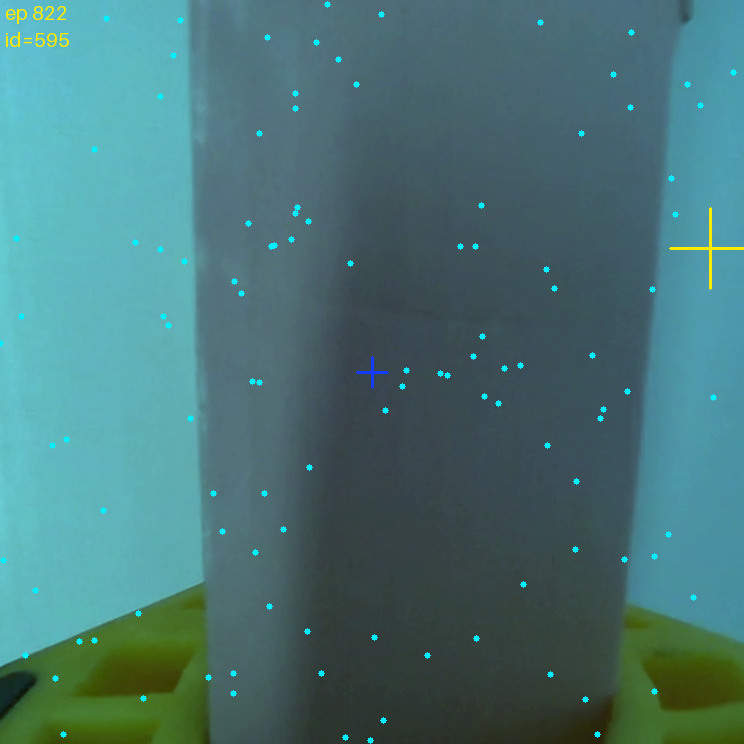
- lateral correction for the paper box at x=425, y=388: 4 mm to the right
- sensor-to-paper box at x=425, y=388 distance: 54 mm
